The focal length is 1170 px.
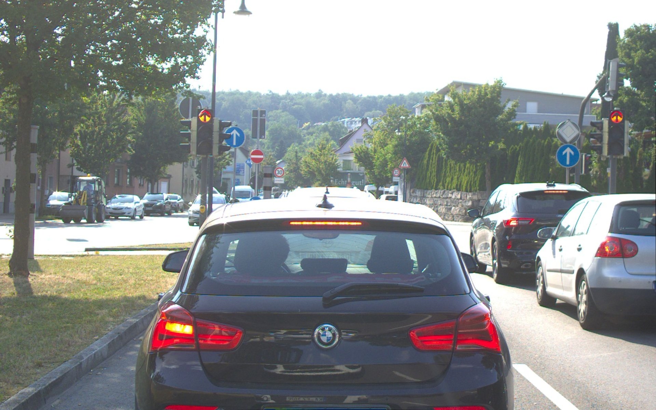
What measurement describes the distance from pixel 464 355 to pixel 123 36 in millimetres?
12326

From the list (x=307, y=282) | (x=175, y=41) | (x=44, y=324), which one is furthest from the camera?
(x=175, y=41)

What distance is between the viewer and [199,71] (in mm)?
16984

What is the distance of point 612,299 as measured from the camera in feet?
39.9

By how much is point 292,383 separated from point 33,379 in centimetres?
412

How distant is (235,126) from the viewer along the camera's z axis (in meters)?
32.7

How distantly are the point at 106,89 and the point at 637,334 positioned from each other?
8208 mm

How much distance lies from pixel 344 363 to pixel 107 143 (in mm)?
73028

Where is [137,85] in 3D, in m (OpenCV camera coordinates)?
(-2.70, -1.64, 16.80)

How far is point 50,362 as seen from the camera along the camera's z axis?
9201 millimetres

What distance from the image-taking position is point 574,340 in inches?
467

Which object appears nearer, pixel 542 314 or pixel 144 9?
pixel 542 314

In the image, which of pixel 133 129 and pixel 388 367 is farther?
pixel 133 129

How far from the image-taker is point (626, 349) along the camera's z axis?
36.7ft

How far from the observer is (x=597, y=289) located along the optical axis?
40.9 feet

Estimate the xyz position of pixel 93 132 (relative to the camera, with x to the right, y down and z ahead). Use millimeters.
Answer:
(-15105, -4408, 75937)

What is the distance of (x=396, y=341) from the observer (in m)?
4.86

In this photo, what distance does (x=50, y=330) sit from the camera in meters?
11.2

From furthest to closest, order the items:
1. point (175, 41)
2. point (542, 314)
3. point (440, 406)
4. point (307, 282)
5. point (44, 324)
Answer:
point (175, 41), point (542, 314), point (44, 324), point (307, 282), point (440, 406)

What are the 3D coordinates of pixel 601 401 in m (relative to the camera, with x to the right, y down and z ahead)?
(2.01, 1.45, 8.52)

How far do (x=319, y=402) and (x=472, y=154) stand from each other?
189 feet

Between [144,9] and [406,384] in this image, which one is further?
[144,9]

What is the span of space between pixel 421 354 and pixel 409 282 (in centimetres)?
49
